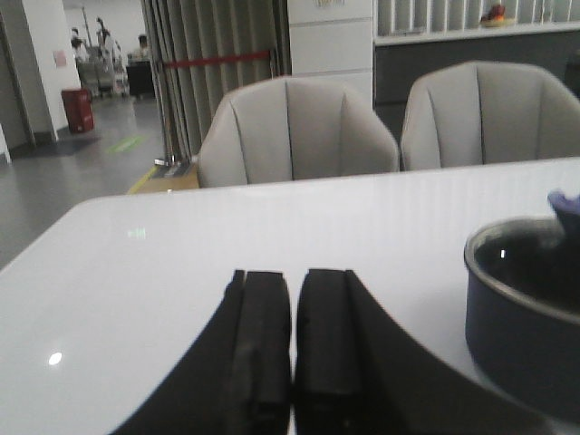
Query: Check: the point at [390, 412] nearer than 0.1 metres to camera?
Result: yes
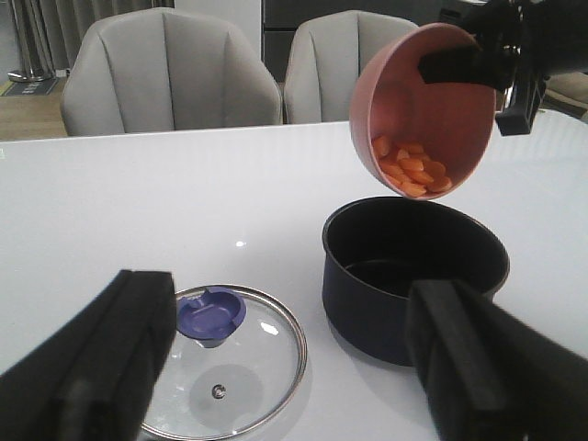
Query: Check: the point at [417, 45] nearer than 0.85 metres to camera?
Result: yes
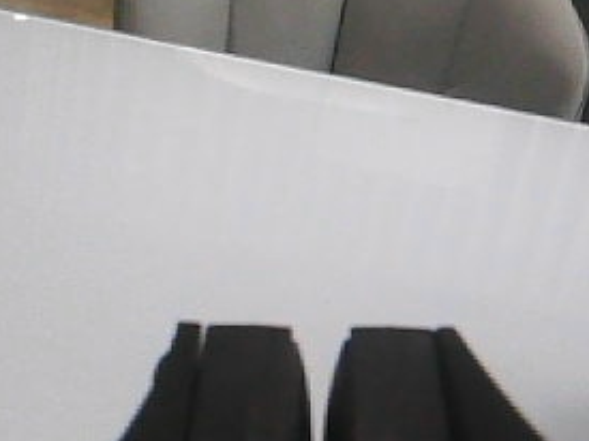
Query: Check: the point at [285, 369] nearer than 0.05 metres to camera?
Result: no
